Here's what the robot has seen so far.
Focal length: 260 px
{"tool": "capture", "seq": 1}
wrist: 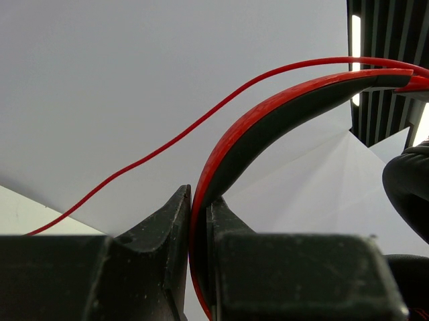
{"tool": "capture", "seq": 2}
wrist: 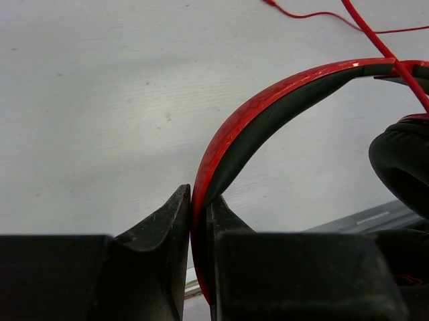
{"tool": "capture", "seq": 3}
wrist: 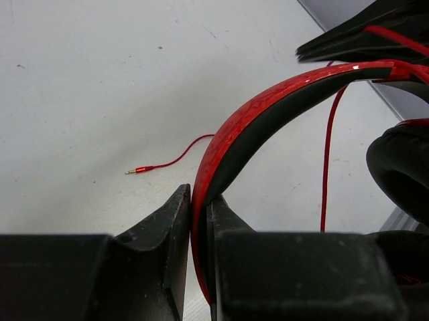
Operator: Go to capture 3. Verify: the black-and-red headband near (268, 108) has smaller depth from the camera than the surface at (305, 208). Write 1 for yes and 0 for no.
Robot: 1
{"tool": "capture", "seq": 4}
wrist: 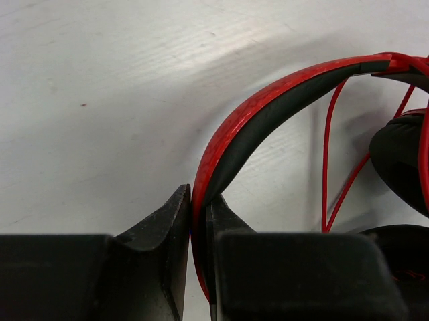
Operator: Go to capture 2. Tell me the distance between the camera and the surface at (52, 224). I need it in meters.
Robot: 0.297
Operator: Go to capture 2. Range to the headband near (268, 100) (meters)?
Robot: 0.109
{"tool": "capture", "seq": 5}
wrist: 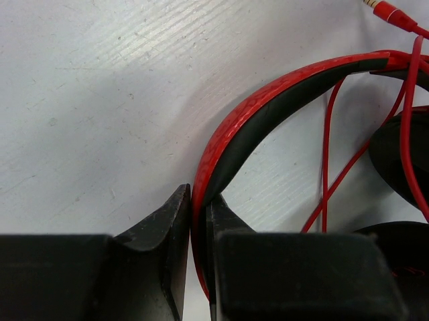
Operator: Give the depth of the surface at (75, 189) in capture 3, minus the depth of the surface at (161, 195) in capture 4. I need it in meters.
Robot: 0.152
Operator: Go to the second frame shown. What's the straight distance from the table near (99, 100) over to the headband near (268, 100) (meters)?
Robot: 0.250
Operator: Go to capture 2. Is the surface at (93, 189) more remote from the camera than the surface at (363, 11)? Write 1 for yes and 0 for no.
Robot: 0
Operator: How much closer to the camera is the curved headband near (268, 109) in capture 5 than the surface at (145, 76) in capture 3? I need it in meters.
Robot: 0.308
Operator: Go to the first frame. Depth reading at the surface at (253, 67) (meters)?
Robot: 0.670
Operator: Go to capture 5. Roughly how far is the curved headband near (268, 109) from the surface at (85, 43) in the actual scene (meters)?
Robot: 0.093
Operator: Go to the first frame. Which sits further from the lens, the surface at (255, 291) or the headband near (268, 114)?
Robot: headband near (268, 114)
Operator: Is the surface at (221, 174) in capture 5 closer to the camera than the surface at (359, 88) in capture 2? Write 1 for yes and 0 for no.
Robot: 1
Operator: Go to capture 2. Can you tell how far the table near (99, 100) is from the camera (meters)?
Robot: 0.303
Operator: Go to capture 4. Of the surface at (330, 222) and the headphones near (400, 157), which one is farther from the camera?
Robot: surface at (330, 222)
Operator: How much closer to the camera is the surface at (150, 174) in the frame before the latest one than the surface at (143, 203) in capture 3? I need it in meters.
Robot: 0.178
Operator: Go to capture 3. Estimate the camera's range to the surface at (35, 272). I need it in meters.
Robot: 0.035
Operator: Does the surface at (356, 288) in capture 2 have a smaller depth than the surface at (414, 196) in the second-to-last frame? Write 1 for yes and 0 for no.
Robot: 1
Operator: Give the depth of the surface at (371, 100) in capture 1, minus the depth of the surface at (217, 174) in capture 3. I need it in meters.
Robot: 2.829
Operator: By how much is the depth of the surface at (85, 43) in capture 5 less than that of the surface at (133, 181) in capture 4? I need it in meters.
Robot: 0.046
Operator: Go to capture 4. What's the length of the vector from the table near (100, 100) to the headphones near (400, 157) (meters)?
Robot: 0.171
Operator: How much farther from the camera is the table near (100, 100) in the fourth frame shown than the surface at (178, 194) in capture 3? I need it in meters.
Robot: 0.031
